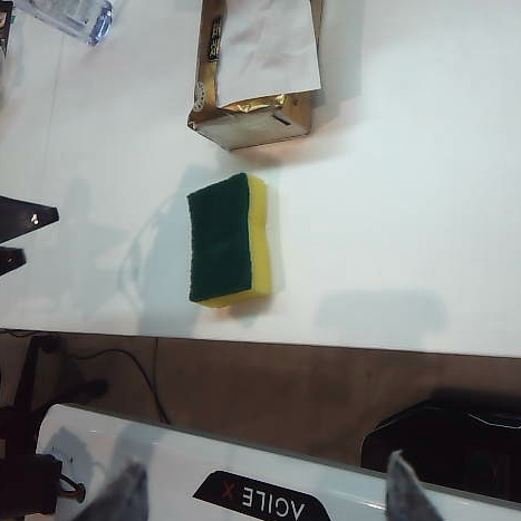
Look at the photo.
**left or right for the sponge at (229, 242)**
left

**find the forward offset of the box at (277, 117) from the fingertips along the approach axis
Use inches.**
13.6 inches

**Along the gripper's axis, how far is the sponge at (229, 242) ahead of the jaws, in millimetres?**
309 millimetres

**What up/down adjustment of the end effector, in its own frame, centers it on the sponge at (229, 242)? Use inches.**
down by 4.9 inches

